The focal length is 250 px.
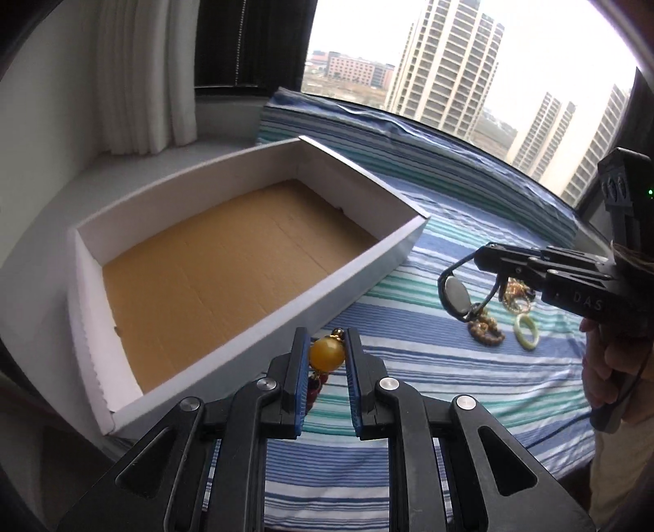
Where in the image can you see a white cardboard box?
(360,282)

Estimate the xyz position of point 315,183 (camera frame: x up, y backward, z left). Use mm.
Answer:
(182, -506, 21)

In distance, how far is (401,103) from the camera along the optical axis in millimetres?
648

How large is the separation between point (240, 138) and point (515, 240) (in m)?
0.874

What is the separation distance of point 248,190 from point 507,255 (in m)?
0.462

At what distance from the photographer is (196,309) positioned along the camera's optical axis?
1.016ft

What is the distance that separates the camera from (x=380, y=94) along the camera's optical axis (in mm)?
639

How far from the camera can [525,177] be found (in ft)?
2.103

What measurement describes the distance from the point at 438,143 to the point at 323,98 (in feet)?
1.215

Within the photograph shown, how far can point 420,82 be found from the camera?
58.5cm

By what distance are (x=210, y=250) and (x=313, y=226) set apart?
185 millimetres

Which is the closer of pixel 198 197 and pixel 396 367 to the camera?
pixel 396 367

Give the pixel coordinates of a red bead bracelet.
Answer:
(325, 355)

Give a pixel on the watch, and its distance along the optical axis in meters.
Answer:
(456, 297), 0.222 meters

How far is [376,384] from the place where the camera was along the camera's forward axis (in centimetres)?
7.6

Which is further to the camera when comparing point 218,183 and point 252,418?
point 218,183

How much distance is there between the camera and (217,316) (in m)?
0.310

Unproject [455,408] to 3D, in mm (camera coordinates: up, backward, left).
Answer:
(-41, -60, -39)

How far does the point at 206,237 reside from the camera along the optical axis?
1.278 ft

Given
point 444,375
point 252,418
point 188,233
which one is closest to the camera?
point 252,418

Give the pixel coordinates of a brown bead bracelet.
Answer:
(484, 330)
